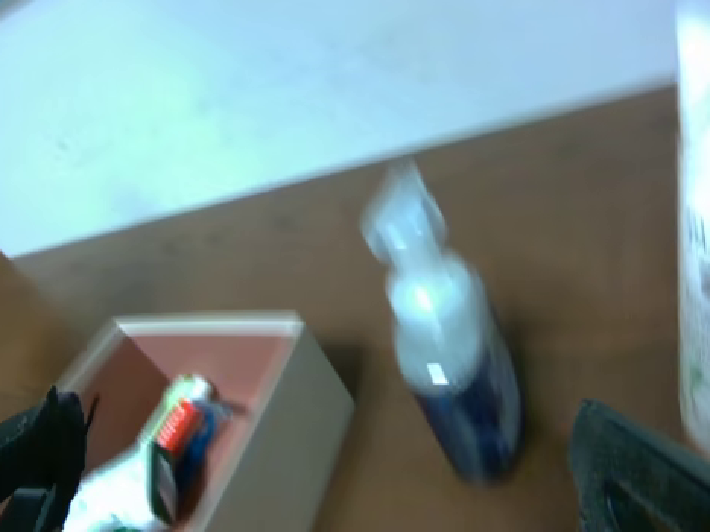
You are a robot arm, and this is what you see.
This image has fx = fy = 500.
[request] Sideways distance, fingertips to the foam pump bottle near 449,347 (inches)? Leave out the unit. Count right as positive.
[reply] 2.2
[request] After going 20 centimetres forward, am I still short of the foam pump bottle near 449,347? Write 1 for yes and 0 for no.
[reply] 0
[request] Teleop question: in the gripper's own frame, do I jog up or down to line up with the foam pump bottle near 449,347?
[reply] down
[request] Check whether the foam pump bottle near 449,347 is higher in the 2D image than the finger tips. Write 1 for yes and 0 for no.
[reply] 1
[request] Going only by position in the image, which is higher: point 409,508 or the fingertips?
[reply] the fingertips
